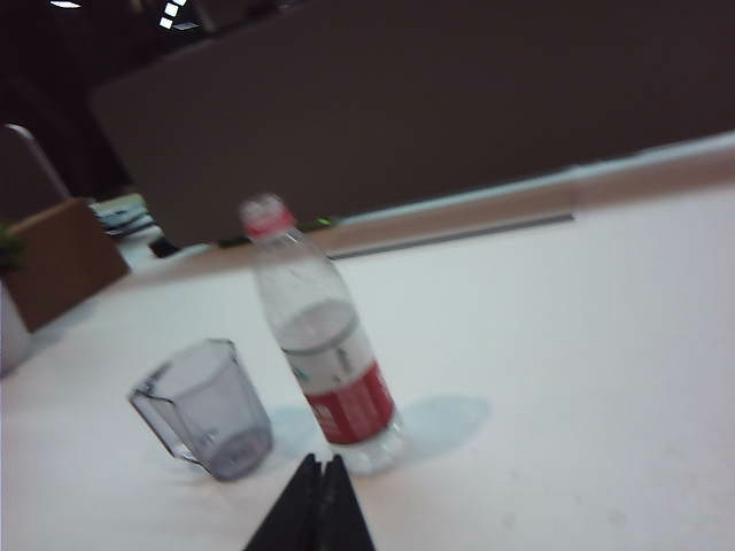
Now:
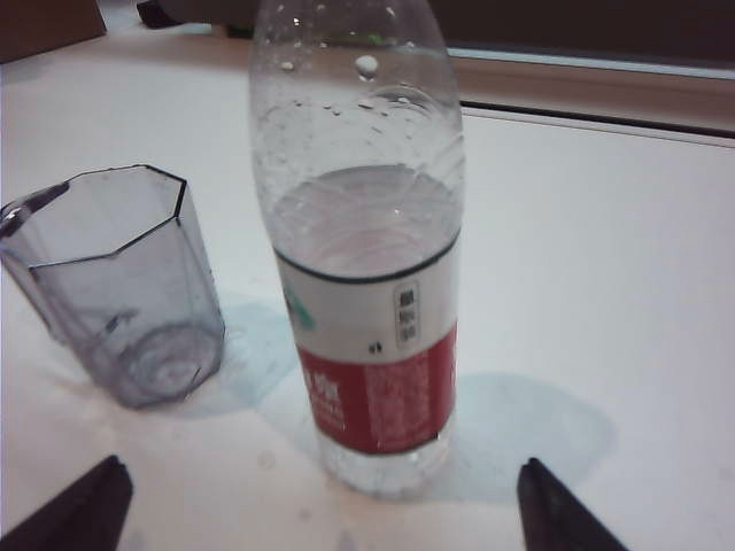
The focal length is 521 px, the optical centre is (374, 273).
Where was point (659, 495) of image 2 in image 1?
[514, 426]
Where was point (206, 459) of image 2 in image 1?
[277, 490]
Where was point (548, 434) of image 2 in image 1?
[457, 418]
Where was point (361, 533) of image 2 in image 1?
[366, 493]
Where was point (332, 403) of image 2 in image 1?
[329, 420]
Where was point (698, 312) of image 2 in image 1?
[535, 331]
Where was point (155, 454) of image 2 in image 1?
[248, 497]
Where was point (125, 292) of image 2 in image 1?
[217, 403]
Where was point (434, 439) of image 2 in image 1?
[387, 428]
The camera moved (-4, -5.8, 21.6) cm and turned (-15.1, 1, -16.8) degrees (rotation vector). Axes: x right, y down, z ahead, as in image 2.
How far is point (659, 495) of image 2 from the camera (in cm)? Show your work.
Match in image 1: (514, 426)
Lens distortion: small
With the camera's turn undone = (514, 426) rotated by (15.1, -1, 16.8) degrees = (470, 316)
Parallax in x = 470 - 659 = -189 px
Pixels from centre = 470 - 374 = 96 px
Depth = (focal length * move right - pixels from centre * move ahead) / parallax = (521 * (-4) - 96 * 21.6) / (-189) = (-2084 - 2073.6) / (-189) = -4157.6 / (-189) = 22.0 cm
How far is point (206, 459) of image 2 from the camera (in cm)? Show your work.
Match in image 1: (277, 490)
Lens distortion: small
With the camera's turn undone = (277, 490) rotated by (15.1, -1, 16.8) degrees = (238, 309)
Parallax in y = 309 - 459 = -150 px
Pixels from centre = 309 - 273 = 36 px
Depth = (focal length * move down - pixels from centre * move ahead) / parallax = (521 * (-5.8) - 36 * 21.6) / (-150) = (-3021.8 - 777.6) / (-150) = -3799.4 / (-150) = 25.3 cm
